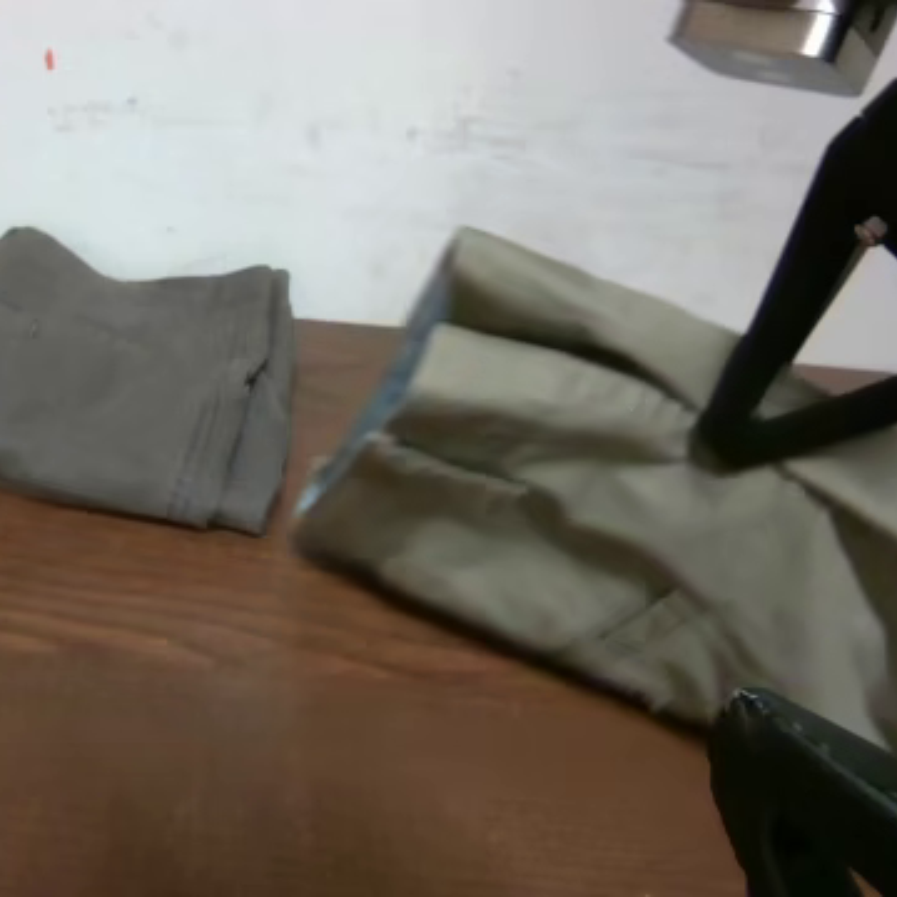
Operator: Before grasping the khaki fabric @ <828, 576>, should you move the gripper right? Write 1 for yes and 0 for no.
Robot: 1
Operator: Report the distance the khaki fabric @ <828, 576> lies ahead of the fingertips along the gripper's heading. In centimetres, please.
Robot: About 11.7 cm.
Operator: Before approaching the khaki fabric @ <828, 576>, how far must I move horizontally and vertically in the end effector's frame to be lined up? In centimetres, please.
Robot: 14.0 cm right / 5.9 cm down.
